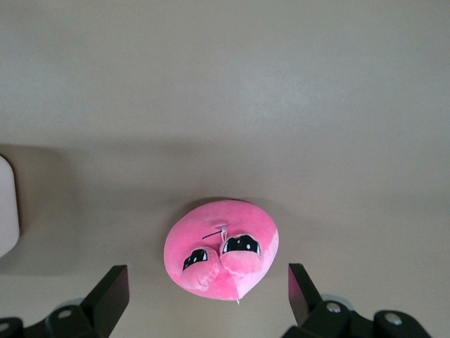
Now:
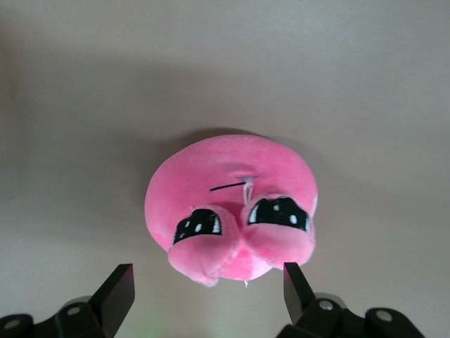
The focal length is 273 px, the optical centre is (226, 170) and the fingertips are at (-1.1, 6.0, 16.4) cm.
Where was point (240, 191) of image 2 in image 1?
[219, 236]
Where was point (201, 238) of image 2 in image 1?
[196, 264]
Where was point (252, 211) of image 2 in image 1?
[225, 245]
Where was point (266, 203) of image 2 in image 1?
[233, 239]
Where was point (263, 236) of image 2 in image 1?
[231, 258]
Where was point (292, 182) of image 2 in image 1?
[253, 226]
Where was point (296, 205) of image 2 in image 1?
[251, 238]
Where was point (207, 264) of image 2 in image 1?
[200, 277]
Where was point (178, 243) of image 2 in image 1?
[184, 271]
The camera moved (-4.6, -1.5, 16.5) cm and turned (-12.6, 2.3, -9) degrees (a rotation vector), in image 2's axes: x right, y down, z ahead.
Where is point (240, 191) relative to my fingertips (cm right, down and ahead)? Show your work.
Match in image 1: (219, 236)
Lens distortion: small
Corrected for the turn = (219, 236) rotated by (12.6, -2.3, 9) degrees = (203, 172)
Parallax in x = 203 − 240 = -37 px
Pixels from centre = 203 − 226 = -23 px
Depth = (focal length × move right − pixels from centre × move ahead) / parallax = (273 × (-4.6) − (-23) × 16.5) / (-37) = (-1255.8 − (-379.5)) / (-37) = -876.3 / (-37) = 23.7 cm
Right of the camera = (x − centre x) × depth / focal length = (240 − 226) × 23.7 / 273 = 1.2 cm
Down from the camera = (y − centre y) × depth / focal length = (191 − 170) × 23.7 / 273 = 1.8 cm
Offset = (right, down, depth) − fingertips = (1.2, 1.8, 23.7) − (-1.1, 6.0, 16.4) = (2.3, -4.2, 7.3) cm
Between the fingers? no
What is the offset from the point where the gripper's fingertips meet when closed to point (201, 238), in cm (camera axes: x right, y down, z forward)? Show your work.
Match in image 1: (196, 264)
Lens distortion: small
Corrected for the turn = (196, 264) rotated by (12.6, -2.3, 9) degrees = (177, 195)
Parallax in y = 195 − 238 = -43 px
Pixels from centre = 195 − 170 = 25 px
Depth = (focal length × move down − pixels from centre × move ahead) / parallax = (273 × (-1.5) − 25 × 16.5) / (-43) = (-409.5 − 412.5) / (-43) = -822 / (-43) = 19.1 cm
Right of the camera = (x − centre x) × depth / focal length = (201 − 226) × 19.1 / 273 = -1.7 cm
Down from the camera = (y − centre y) × depth / focal length = (238 − 170) × 19.1 / 273 = 4.8 cm
Offset = (right, down, depth) − fingertips = (-1.7, 4.8, 19.1) − (-1.1, 6.0, 16.4) = (-0.6, -1.2, 2.7) cm
Between the fingers? no
